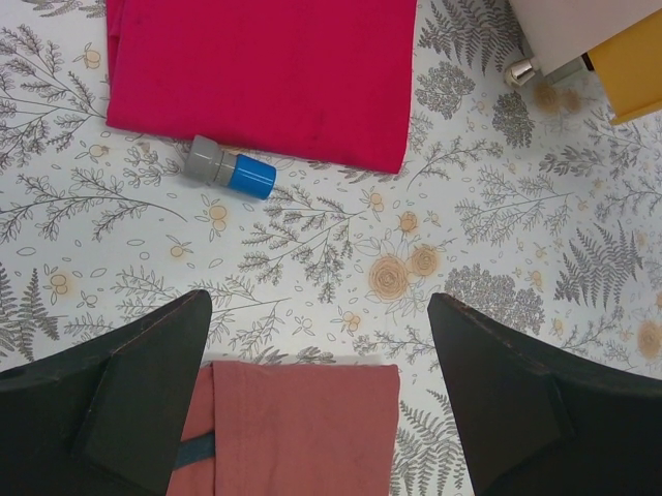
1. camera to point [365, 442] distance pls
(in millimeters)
318 millimeters
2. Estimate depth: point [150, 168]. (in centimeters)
29.8 centimeters
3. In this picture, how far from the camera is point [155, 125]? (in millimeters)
288 millimeters
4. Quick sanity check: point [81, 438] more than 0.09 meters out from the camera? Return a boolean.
false
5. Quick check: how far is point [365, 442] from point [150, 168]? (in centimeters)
26.7 centimeters
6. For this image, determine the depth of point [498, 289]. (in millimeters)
406 millimeters
